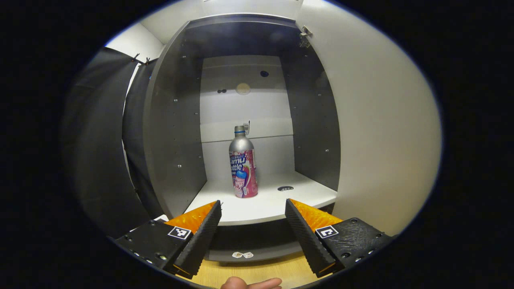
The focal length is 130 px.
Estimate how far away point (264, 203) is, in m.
0.254
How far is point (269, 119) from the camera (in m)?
0.458
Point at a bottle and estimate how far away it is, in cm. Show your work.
Pixel: (241, 151)
Edge pixels: (230, 162), (254, 160)
Apparent size = √((254 − 230)² + (162 − 160)²) = 24 px
Real size ≈ 5.6 cm
Depth = focal length × real size ÷ apparent size = 130 × 5.6 ÷ 24 = 30.3 cm
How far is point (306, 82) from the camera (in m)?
0.308
